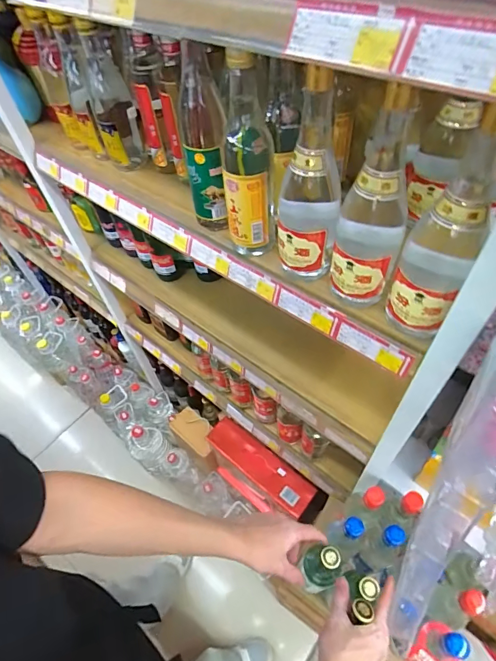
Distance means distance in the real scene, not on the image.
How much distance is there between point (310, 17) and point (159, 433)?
1387 millimetres

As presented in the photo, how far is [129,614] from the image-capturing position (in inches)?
22.45

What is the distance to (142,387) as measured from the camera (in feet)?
5.340

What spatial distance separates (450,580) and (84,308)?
1699 millimetres

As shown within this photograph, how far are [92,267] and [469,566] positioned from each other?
3.460ft

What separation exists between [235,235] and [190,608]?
1381mm

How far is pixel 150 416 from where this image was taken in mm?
1647

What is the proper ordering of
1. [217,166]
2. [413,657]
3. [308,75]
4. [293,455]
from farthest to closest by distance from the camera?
[293,455] → [413,657] → [217,166] → [308,75]

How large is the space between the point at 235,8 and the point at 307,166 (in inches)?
5.92

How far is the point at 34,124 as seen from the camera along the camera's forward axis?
2.870ft

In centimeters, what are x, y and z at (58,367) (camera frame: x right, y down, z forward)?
(-85.7, 16.6, 171.6)

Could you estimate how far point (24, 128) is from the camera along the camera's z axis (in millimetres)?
775

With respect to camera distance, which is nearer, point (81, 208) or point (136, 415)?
point (81, 208)

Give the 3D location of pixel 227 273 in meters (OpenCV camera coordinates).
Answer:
(-0.031, -0.087, 0.577)

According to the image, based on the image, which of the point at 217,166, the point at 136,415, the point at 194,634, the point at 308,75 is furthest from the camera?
the point at 136,415

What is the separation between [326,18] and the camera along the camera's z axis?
26.6cm

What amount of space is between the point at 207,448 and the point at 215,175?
102.0 centimetres

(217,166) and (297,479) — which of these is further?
(297,479)

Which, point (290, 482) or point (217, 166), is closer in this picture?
point (217, 166)

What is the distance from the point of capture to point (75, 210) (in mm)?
1054

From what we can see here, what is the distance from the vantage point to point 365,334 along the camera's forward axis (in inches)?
18.00

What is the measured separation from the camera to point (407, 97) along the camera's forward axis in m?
0.310

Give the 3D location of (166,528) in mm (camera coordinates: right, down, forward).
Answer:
(-98, 238, 456)
